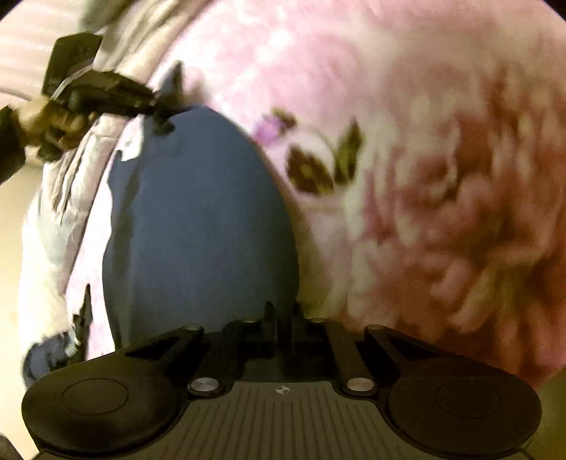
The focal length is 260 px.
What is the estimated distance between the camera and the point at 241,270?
16.9 cm

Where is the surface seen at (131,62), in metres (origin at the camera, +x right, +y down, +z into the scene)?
(-0.370, -0.441, 0.433)

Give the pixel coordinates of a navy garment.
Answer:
(198, 219)

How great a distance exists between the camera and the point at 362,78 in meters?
0.159

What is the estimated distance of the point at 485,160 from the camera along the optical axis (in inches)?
4.38

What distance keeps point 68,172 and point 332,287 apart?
31.18 inches

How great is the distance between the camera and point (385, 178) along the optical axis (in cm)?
14.8

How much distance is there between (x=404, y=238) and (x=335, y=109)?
0.346ft

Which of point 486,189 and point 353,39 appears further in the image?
point 353,39

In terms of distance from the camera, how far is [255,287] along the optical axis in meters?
0.162

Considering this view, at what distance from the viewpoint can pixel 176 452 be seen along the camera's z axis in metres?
0.035

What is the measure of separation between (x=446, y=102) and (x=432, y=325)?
0.443ft

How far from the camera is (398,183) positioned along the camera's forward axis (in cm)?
14.3

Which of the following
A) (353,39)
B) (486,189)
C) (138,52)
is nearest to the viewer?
(486,189)

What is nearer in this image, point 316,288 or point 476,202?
point 476,202

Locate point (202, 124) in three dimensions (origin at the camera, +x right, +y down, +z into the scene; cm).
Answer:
(-8.9, -13.0, 25.0)

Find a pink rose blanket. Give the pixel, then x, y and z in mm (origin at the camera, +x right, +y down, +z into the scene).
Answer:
(354, 71), at (52, -134, 164)

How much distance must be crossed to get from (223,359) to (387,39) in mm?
231

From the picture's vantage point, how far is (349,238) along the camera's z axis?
0.521 feet
